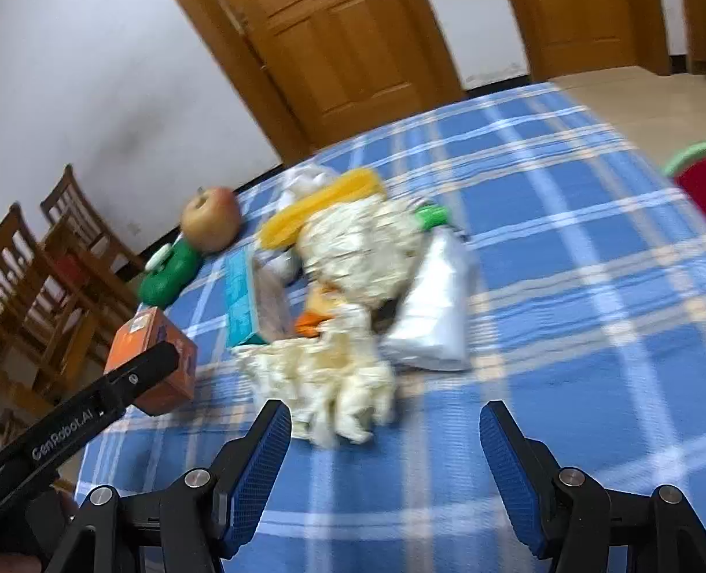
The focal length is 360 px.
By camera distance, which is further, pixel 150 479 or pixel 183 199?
pixel 183 199

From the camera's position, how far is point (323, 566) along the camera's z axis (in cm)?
12.0

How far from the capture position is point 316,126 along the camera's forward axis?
1.90m

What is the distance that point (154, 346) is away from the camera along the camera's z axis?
175mm

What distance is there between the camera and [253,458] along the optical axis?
82 millimetres

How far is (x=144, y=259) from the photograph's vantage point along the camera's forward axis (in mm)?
2191

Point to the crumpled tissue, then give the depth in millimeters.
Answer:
[333, 381], 147 millimeters

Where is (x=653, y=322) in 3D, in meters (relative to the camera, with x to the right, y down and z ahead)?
(0.137, 0.014, 0.121)

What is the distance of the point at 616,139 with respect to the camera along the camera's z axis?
8.30 inches

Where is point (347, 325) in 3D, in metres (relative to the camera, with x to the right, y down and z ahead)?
(-0.002, 0.016, 0.148)

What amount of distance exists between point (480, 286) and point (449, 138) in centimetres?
19.1

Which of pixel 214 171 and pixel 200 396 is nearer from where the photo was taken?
pixel 200 396

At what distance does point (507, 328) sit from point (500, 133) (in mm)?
208

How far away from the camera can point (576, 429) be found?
0.370 feet

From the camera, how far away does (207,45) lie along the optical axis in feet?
4.20

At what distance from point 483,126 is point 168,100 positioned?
176.2 centimetres

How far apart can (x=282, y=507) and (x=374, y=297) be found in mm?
113

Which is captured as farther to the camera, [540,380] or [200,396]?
[200,396]
